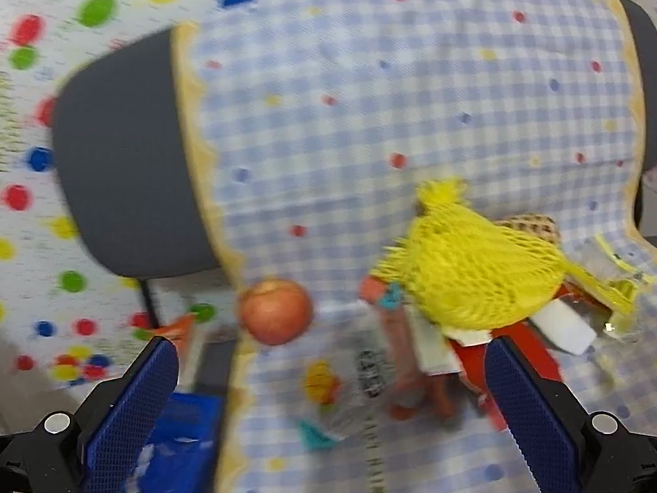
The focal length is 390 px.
width of the apple at (x=275, y=312)? Roughly is fine.
=> 82 mm
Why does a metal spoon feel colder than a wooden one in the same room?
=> Metal conducts heat away from your hand faster than wood does.
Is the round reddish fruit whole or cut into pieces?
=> Whole
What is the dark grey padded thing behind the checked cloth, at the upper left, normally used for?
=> Supporting someone's back while sitting
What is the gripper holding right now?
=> Nothing
